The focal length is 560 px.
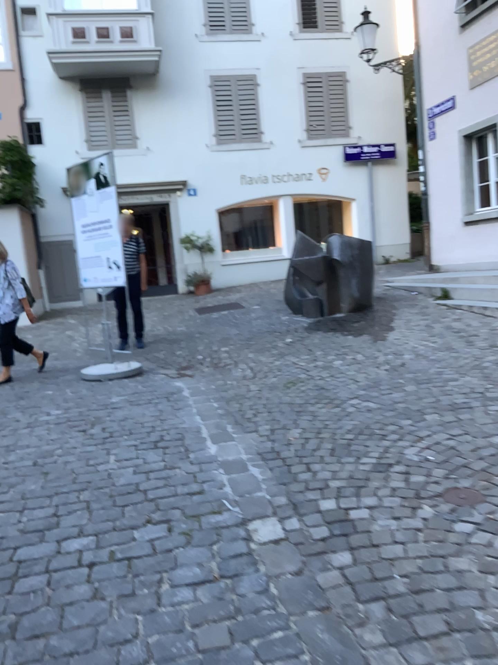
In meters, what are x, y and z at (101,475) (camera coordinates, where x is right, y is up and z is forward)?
(-0.84, -0.86, 3.20)

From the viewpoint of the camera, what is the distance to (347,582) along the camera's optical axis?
2.03m

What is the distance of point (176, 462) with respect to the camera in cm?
332

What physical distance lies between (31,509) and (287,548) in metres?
1.39

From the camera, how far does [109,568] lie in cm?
226

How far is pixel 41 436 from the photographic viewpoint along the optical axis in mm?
3994

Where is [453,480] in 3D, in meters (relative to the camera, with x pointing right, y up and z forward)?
(0.99, -0.75, 2.69)

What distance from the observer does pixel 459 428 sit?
3.33 m

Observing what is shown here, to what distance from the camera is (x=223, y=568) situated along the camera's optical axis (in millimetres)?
2197

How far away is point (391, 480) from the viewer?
9.09ft

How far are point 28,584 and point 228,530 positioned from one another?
841 millimetres

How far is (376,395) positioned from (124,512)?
2.20m

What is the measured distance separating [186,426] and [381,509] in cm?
183

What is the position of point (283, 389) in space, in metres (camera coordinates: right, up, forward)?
(0.29, -0.54, 4.69)

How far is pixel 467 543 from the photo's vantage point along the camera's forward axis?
2.16 metres

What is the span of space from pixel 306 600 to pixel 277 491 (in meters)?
0.88

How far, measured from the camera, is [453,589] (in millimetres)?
1908
